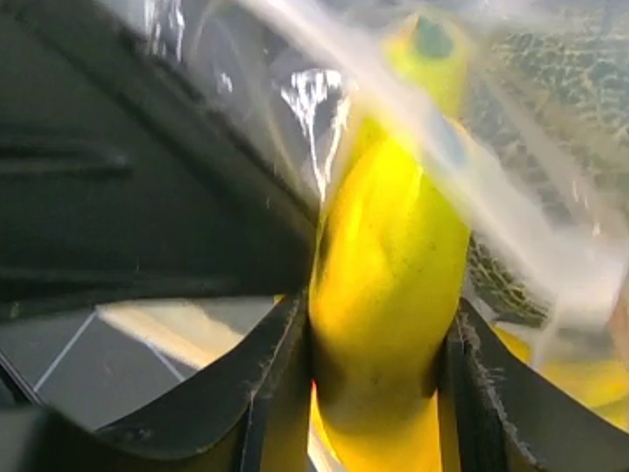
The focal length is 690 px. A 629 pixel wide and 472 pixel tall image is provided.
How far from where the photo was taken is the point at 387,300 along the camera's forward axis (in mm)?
106

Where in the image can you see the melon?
[615, 143]

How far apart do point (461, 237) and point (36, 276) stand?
0.210 feet

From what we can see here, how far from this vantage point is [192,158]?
0.326 feet

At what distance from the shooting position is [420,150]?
0.100 m

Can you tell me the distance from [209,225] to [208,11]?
3.1 centimetres

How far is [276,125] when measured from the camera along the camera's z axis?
0.363ft

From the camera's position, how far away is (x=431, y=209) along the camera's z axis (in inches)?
3.92

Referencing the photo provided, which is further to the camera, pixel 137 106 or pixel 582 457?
pixel 137 106

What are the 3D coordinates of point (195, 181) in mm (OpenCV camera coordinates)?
(-17, -8, 102)

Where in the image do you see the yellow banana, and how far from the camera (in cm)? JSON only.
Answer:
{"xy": [383, 283], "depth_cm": 10.4}

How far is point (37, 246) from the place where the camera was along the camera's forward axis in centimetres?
10.4

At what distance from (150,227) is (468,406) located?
0.054 meters

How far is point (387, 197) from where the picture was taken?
0.101 metres

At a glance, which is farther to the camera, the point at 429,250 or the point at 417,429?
the point at 417,429

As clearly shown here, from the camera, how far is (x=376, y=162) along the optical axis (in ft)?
0.340

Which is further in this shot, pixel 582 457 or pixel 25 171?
pixel 25 171

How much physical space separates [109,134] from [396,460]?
0.084 m

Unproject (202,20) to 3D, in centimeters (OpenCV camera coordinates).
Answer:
(-1.5, -3.0, 9.8)
